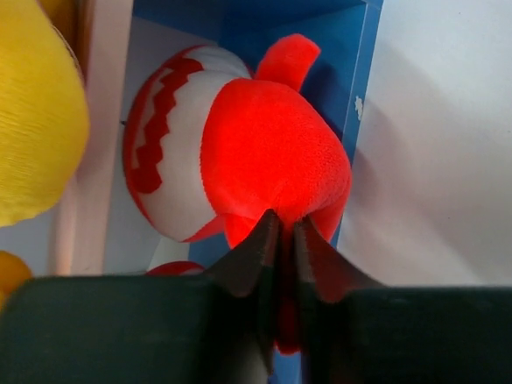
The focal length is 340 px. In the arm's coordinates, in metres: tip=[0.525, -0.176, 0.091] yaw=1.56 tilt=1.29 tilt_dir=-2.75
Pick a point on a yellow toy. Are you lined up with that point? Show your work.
Yellow toy: at (44, 108)
Going straight down, the gripper lands at: (286, 218)
Error right in the picture ≈ 0.012 m, ignoring height (the point only appears left of the landing spot because of the viewpoint)
Error up in the picture ≈ 0.024 m
Picture right, in the arm's axes = (cos(yaw), sin(yaw)) = (cos(1.56), sin(1.56)) = (0.011, 1.000)
Picture up, in the arm's axes = (-sin(yaw), cos(yaw)) = (-1.000, 0.011)
Move = error right × picture right + error up × picture up = 0.012 × (0.011, 1.000) + 0.024 × (-1.000, 0.011) = (-0.024, 0.012) m
Target = tip + move = (0.525, -0.176) + (-0.024, 0.012) = (0.501, -0.164) m
Length of the move = √((-0.024)² + 0.012²) = 0.027 m
Lined up (within 0.02 m)? 0.027 ≥ 0.02, so no
